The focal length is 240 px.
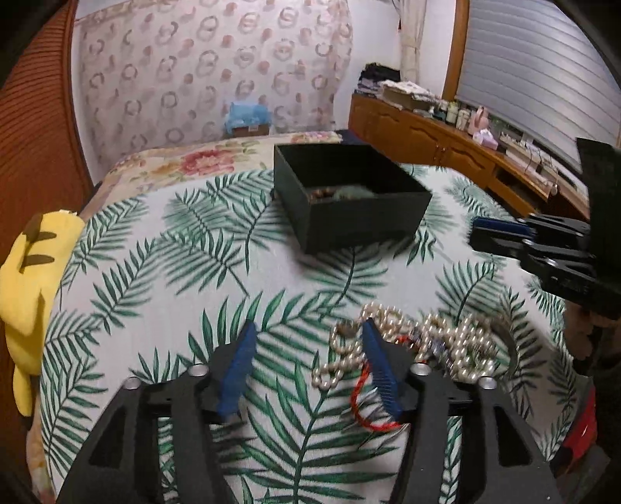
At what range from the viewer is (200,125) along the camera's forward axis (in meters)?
1.571

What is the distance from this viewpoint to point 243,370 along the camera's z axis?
9.0 cm

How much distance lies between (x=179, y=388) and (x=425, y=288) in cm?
19.9

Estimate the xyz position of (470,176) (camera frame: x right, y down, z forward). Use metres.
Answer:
(0.934, -0.508, 1.092)

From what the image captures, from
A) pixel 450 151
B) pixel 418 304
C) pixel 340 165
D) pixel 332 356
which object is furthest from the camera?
pixel 450 151

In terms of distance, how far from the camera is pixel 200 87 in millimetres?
1345

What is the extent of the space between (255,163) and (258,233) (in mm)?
881

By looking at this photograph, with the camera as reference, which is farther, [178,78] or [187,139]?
[187,139]

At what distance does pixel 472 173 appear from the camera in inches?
42.19

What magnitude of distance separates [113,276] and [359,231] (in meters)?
0.238

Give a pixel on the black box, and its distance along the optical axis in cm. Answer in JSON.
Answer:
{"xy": [349, 216], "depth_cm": 18.9}

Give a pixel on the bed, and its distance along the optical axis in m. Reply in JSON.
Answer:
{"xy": [163, 271], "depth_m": 0.182}

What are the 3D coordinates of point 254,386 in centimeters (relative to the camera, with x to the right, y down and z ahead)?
(-3.4, 7.5, 13.1)

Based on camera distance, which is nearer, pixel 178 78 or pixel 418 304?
pixel 418 304

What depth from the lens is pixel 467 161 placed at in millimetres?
1078

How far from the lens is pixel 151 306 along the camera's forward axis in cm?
15.8

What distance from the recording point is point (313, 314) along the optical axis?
0.170 metres

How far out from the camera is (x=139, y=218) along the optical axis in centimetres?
22.8

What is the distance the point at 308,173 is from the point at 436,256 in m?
0.177
